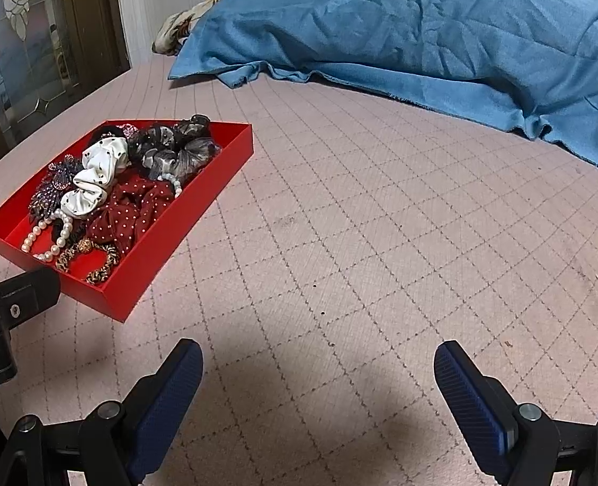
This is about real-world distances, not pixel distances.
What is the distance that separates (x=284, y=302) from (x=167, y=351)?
0.273 ft

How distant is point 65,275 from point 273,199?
0.617ft

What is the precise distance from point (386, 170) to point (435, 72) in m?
0.298

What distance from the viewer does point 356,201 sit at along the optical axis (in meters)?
0.289

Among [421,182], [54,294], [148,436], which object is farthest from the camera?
[421,182]

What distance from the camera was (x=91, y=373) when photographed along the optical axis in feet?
0.548

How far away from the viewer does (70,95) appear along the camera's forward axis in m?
0.870

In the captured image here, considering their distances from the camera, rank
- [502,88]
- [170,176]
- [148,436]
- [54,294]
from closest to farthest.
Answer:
1. [148,436]
2. [54,294]
3. [170,176]
4. [502,88]

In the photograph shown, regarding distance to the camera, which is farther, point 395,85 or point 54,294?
point 395,85

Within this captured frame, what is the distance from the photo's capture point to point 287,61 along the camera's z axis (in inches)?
22.50

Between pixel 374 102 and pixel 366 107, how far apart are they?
3.4 centimetres

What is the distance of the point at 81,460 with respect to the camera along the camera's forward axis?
1.85 inches

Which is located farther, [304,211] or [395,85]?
[395,85]

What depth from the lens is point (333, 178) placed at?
31.5 cm

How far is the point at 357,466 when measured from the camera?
132 millimetres

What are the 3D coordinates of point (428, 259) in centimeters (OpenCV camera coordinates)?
(10.0, 1.2, 23.7)

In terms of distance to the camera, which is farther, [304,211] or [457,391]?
[304,211]

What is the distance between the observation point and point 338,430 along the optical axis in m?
0.147

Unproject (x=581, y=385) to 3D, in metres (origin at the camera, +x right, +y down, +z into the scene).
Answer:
(0.194, 0.099, 0.144)

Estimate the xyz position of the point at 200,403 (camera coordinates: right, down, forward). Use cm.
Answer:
(-5.6, 8.8, 15.9)

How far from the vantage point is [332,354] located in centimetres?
18.2

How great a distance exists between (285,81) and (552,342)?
569mm

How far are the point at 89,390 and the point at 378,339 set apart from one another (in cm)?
18.8
